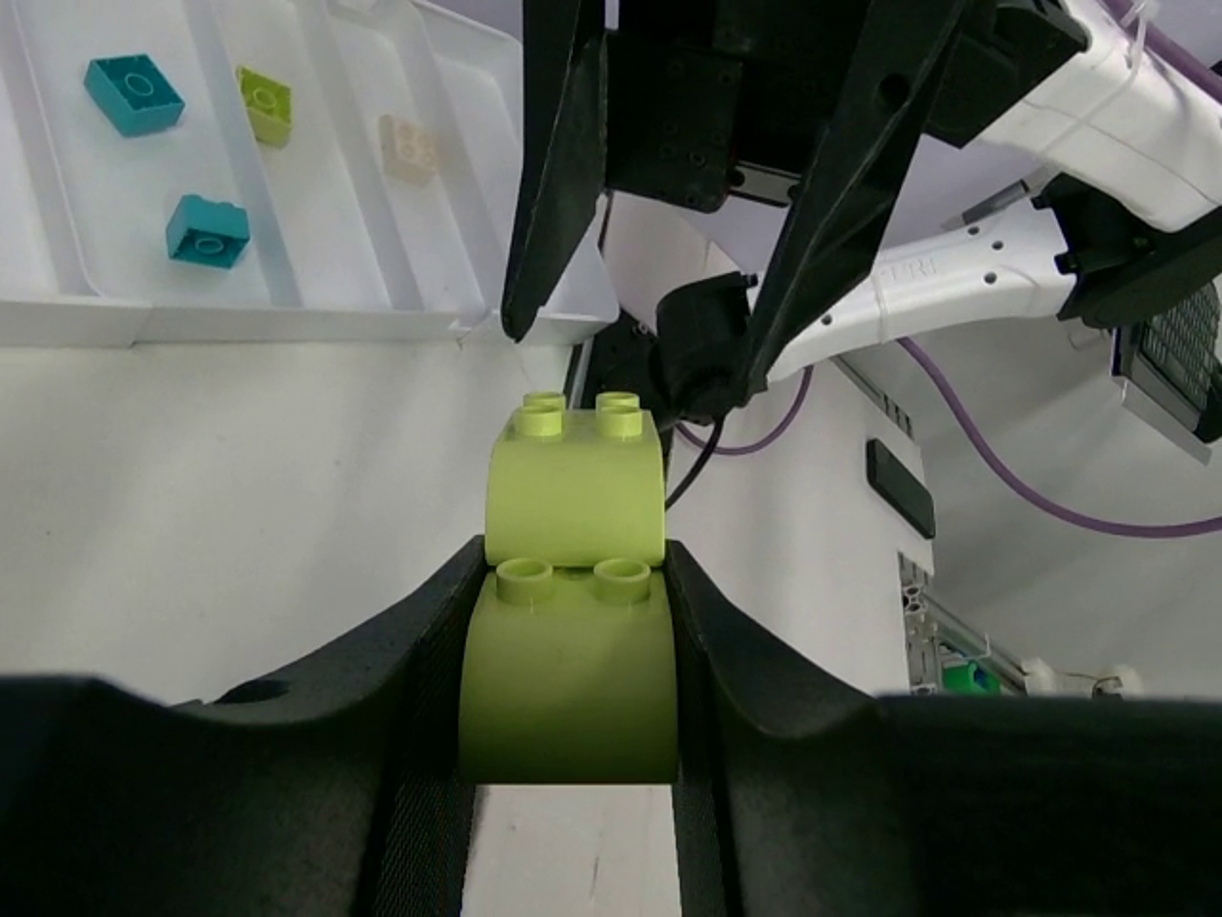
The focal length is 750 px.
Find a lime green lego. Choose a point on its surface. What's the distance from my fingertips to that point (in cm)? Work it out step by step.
Where the fingertips would meet: at (578, 552), depth ~ 14.9 cm
Lime green lego: at (569, 702), depth ~ 10.6 cm
Ahead = object depth - fingertip depth = 10.6 - 14.9 = -4.3 cm
Right of the fingertips ~ 0.0 cm
Down from the fingertips ~ 1.6 cm
Distance = sqrt(ahead**2 + right**2 + down**2) = sqrt((-4.3)**2 + 0.0**2 + 1.6**2) = 4.6 cm
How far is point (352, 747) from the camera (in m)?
0.064
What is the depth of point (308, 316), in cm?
40.9
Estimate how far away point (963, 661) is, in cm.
91.8
